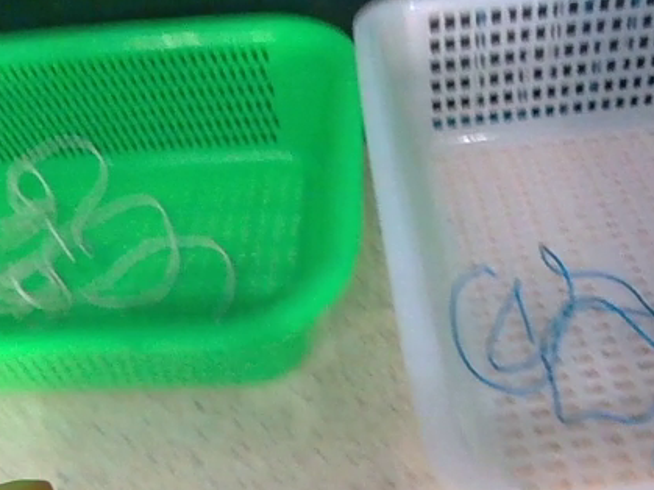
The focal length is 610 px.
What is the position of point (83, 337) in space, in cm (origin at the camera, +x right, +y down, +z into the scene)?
(-10.1, 3.9, 25.5)

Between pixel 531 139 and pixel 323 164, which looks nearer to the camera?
pixel 323 164

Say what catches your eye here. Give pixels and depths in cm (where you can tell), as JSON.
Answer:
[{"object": "green perforated plastic basket", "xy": [86, 350], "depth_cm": 25.3}, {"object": "thin blue cable", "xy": [601, 342]}]

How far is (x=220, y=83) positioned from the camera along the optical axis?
443mm

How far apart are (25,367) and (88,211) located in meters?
0.17

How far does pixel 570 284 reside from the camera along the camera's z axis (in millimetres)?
357

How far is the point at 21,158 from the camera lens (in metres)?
0.49

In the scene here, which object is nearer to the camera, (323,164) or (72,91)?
(323,164)

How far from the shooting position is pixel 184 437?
1.068 feet

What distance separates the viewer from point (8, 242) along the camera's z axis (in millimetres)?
439

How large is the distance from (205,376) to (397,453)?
0.11 meters

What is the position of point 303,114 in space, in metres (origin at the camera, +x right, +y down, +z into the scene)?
(-0.016, -0.092, 0.443)

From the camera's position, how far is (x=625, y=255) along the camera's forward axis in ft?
1.21

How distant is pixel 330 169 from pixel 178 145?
18.4 cm

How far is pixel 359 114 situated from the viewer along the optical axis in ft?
1.12

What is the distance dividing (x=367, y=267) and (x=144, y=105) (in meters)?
0.21

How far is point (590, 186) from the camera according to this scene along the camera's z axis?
41.1 cm

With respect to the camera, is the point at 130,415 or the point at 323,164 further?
the point at 323,164
